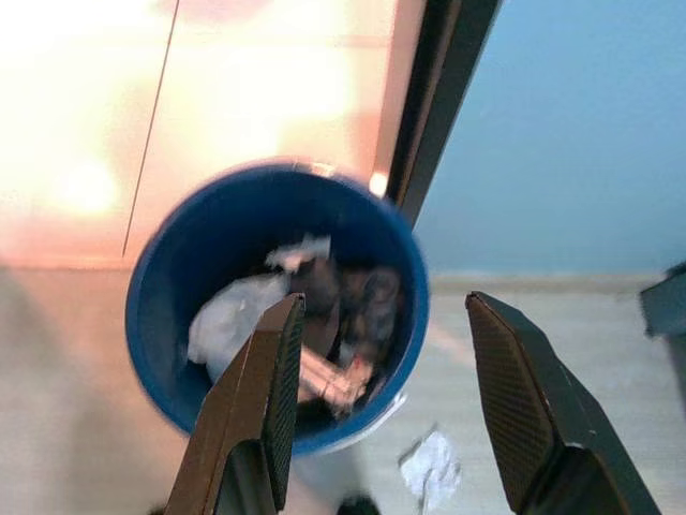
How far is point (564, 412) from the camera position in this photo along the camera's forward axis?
0.228ft

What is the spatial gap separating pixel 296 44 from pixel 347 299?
0.674 metres

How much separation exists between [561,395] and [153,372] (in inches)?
15.80

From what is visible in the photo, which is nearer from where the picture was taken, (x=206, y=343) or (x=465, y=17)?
(x=465, y=17)

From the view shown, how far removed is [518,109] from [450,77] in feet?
0.205

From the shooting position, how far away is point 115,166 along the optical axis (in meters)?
0.810

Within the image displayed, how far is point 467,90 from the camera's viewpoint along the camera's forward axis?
0.286 m

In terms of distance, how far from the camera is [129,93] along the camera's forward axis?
870 millimetres

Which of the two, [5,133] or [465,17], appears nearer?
[465,17]

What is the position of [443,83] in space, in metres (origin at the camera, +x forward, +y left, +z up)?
(0.279, -0.063, 0.108)

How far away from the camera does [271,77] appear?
888mm

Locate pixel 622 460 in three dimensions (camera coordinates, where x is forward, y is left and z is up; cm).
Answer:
(6.4, -4.1, -3.1)

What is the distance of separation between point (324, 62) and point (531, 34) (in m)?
0.728

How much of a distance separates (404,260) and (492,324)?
332mm

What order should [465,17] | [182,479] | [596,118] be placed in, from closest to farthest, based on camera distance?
[182,479]
[465,17]
[596,118]

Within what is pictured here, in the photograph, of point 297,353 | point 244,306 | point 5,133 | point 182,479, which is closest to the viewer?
point 182,479

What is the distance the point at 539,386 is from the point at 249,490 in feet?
0.168

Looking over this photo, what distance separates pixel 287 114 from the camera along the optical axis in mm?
853

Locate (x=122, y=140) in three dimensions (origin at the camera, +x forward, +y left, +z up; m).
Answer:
(0.831, 0.426, 0.212)

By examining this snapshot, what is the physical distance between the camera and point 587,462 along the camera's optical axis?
0.213 ft

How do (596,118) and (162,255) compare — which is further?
(162,255)

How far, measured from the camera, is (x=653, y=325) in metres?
0.663

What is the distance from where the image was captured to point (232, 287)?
52.4 centimetres
